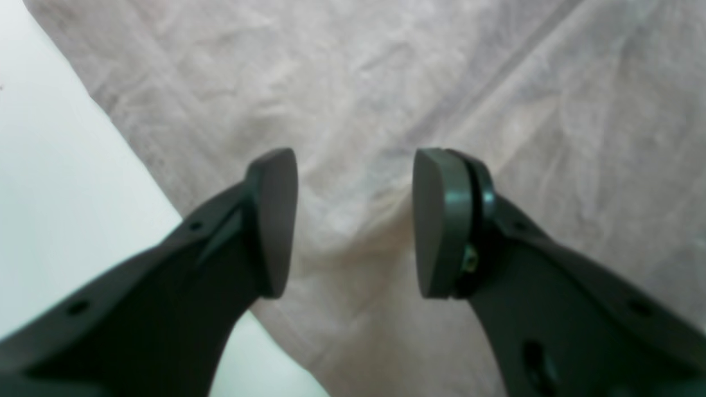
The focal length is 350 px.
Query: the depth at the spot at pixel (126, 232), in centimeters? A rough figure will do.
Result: 21 cm
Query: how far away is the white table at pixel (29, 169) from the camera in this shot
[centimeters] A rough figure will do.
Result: 24 cm
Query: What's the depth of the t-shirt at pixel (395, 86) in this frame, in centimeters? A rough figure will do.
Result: 13 cm
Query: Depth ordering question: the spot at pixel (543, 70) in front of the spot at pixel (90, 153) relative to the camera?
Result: yes
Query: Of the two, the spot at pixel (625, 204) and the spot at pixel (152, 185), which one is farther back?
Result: the spot at pixel (152, 185)
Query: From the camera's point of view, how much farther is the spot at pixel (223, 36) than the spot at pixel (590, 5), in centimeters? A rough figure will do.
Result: 5 cm
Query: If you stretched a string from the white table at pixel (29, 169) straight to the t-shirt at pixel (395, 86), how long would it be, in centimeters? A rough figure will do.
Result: 26 cm
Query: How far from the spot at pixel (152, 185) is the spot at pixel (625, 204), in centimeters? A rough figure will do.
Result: 21 cm
